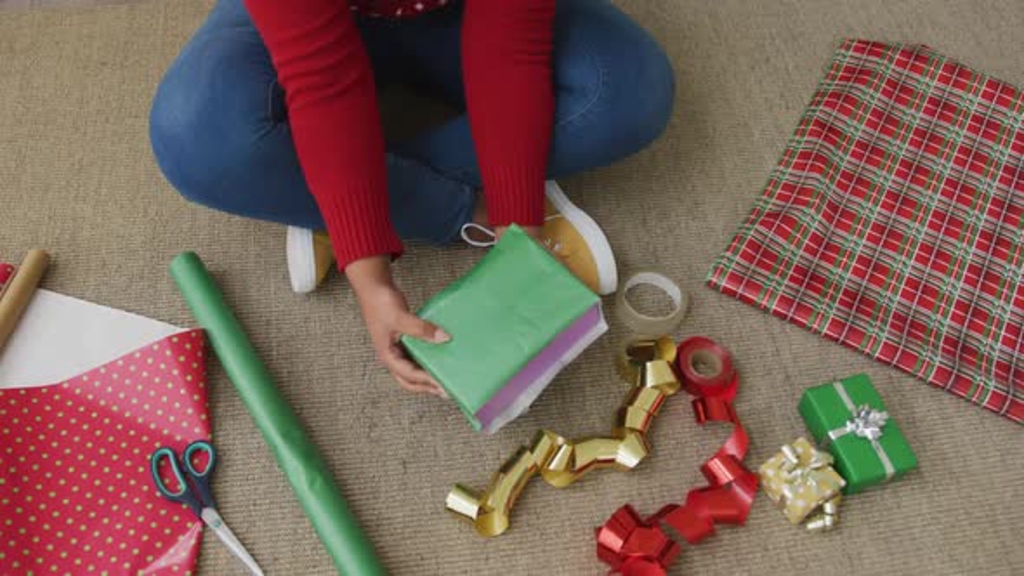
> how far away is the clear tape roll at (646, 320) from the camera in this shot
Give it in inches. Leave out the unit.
53.4
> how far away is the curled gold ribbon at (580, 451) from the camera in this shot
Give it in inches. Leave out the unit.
49.7
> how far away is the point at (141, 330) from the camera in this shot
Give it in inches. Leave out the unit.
53.2
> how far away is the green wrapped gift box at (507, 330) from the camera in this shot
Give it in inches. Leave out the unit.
44.8
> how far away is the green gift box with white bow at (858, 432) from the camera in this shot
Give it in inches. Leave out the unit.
49.7
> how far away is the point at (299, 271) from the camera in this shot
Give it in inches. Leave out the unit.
53.2
